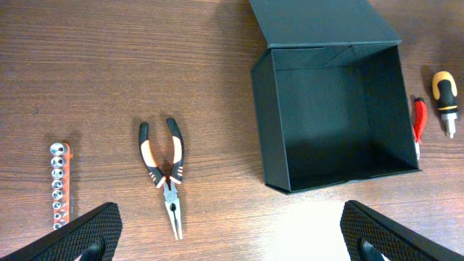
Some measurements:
Question: Tell me which way, left or right, the TCP should go for the orange-handled pliers located at (x=172, y=203).
Answer: left

Question: How far is it, along the gripper's heading, from the fingertips to the orange-handled pliers located at (x=172, y=203), in cm? Just the number.
Answer: 17.0

Question: Estimate the distance from the fingertips to the lid located at (x=300, y=22). In cm, please. Just the number.
Answer: 30.8

